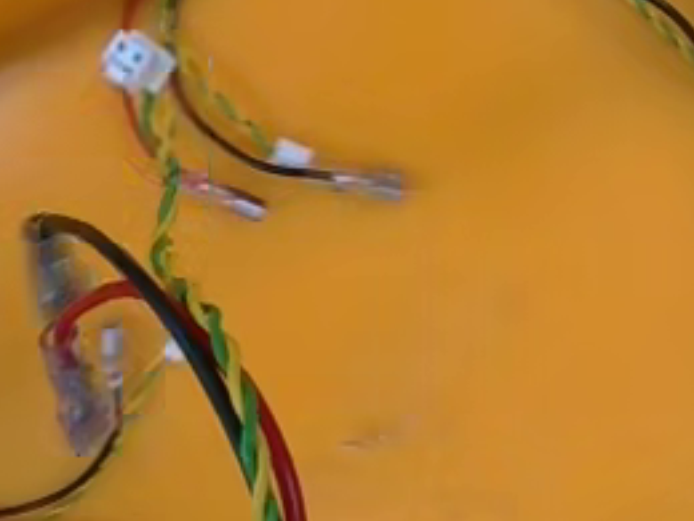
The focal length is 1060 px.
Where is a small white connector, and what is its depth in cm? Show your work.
Position in the image: (134, 62)
Endpoints: (107, 45), (165, 83)
Size in the image = √((165 − 107)² + (83 − 45)²) = 69 px
Actual size ≈ 1.5 cm
Distance = focal length × actual size ÷ size in the image = 1060 × 1.5 ÷ 69 = 23.0 cm
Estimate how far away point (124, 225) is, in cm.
25.0
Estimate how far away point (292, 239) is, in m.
0.247
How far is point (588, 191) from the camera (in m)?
0.238
